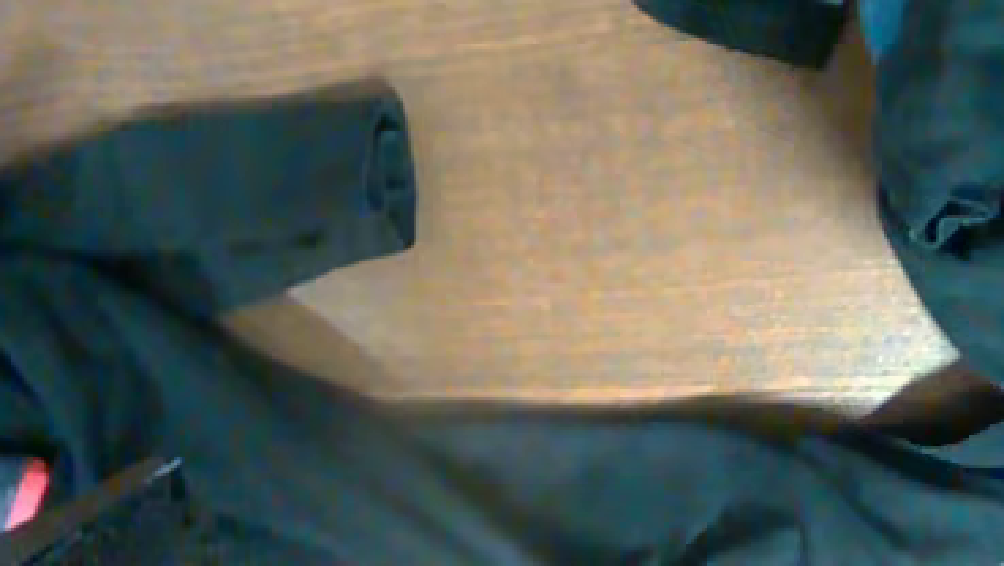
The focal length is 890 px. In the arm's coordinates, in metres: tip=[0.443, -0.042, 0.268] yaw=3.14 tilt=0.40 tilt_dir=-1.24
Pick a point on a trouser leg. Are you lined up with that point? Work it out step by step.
Trouser leg: pixel (700, 510)
Spot straight below the gripper: (709, 235)
Gap right in the image ~ -0.002 m
Gap up in the image ~ -0.113 m
Image right, in the arm's axes = (cos(yaw), sin(yaw)) = (cos(3.14), sin(3.14)) = (-1.000, 0.002)
Image up, in the arm's axes = (-sin(yaw), cos(yaw)) = (-0.002, -1.000)
Move = gap right * image right + gap up * image up = -0.002 * (-1.000, 0.002) + (-0.113) * (-0.002, -1.000) = (0.002, 0.113) m
Target = tip + move = (0.443, -0.042) + (0.002, 0.113) = (0.445, 0.071) m
Length of the move = sqrt(0.002**2 + 0.113**2) = 0.113 m
Lined up (within 0.02 m)? 0.113 >= 0.02, so no
